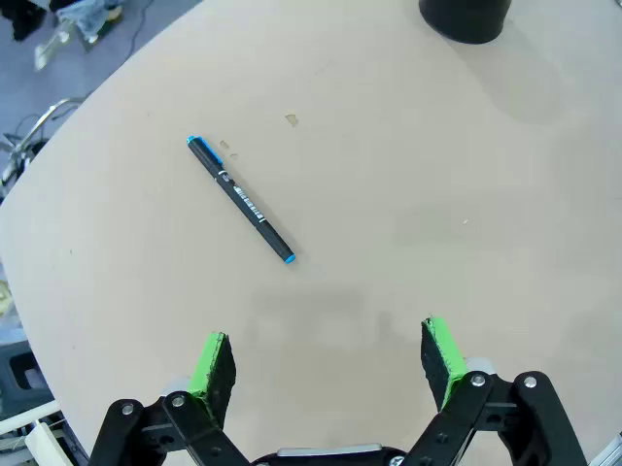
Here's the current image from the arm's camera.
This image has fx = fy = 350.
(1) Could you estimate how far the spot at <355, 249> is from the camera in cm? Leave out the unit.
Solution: 24.7
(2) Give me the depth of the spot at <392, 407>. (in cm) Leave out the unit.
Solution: 23.0
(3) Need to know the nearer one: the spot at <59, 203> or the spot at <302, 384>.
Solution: spot at <302, 384>
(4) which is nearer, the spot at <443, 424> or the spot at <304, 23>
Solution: spot at <443, 424>
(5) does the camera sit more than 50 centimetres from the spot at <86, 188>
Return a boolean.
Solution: False
